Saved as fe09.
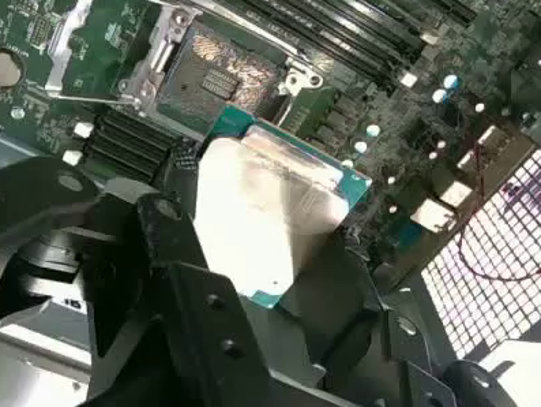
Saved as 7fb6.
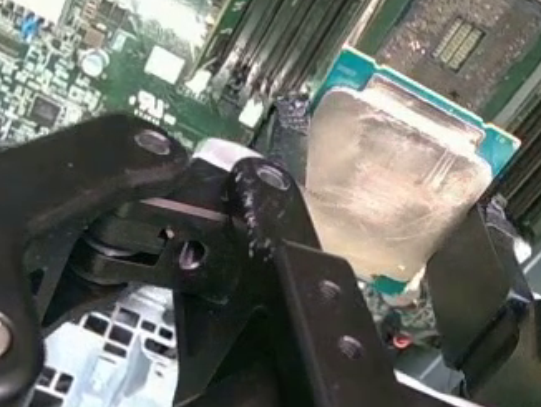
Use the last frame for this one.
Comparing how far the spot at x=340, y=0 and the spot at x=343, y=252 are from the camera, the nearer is the spot at x=343, y=252.
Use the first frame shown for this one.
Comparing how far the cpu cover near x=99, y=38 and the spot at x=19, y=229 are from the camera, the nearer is the spot at x=19, y=229.
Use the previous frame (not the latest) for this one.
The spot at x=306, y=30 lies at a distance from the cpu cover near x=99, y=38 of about 4 inches.
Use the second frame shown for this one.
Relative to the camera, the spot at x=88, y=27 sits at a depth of 10 inches.
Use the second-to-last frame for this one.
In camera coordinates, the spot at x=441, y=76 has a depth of 13 inches.
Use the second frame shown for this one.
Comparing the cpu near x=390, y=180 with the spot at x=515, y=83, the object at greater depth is the spot at x=515, y=83.
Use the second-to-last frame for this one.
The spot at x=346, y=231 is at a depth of 6 inches.
